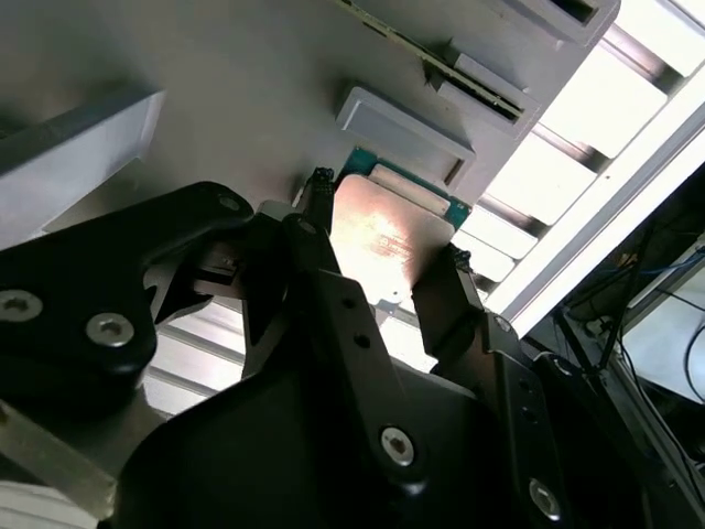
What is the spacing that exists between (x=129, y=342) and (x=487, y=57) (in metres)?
0.16

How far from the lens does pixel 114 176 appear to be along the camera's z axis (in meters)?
0.20

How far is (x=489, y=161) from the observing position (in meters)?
0.19

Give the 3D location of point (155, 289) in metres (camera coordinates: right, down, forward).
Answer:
(-0.040, 0.006, 0.089)

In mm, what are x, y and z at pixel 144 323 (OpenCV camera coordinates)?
(-32, 10, 68)

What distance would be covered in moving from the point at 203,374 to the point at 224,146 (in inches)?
6.13

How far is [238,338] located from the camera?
10.32 inches

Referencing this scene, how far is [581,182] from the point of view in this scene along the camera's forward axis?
202 mm

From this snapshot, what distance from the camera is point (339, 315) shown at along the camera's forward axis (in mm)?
81

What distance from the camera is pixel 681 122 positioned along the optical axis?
7.31 inches

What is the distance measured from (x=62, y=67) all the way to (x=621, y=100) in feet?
0.76

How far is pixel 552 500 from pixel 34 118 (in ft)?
0.75

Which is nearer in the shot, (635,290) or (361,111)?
(361,111)

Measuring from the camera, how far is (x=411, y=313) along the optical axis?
249 millimetres

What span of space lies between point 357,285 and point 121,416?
0.05m

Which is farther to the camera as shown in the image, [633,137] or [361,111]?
[633,137]

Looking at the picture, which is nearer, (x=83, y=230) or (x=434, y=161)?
(x=83, y=230)

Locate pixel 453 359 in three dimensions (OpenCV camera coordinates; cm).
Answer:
(2.9, 2.7, 12.3)

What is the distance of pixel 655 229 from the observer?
1.14m

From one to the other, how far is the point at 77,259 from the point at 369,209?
0.09m

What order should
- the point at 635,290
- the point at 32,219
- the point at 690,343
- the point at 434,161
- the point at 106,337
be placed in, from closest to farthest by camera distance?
the point at 106,337 < the point at 32,219 < the point at 434,161 < the point at 635,290 < the point at 690,343

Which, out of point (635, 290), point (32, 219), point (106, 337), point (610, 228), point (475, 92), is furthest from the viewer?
point (635, 290)

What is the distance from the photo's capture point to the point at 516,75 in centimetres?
17.0
